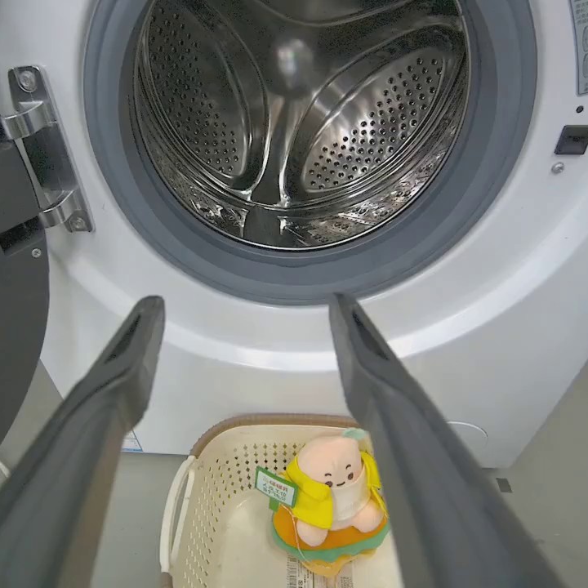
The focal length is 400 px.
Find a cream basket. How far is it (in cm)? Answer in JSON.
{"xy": [217, 552], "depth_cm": 51.0}
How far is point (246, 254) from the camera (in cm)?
46.6
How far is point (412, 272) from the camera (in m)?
0.376
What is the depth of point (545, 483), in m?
0.556
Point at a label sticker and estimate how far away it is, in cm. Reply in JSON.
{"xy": [276, 487], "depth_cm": 45.1}
